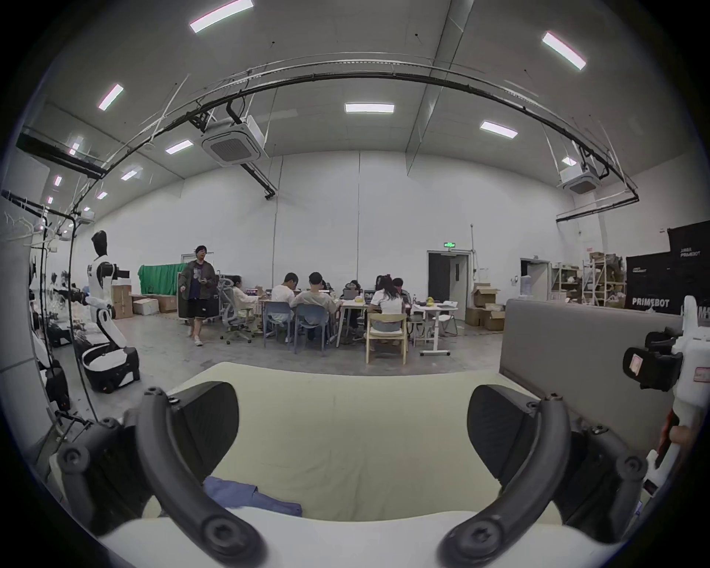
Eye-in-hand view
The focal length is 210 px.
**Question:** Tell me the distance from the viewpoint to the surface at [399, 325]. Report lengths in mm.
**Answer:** 2915mm

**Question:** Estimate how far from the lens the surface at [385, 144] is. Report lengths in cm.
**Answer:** 570.9cm

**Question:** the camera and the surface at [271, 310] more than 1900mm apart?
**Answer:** yep

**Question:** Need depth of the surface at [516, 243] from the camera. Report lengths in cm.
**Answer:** 600.1cm

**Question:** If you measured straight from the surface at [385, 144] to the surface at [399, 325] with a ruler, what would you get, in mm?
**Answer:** 5786mm

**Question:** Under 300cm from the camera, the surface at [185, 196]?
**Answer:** nope

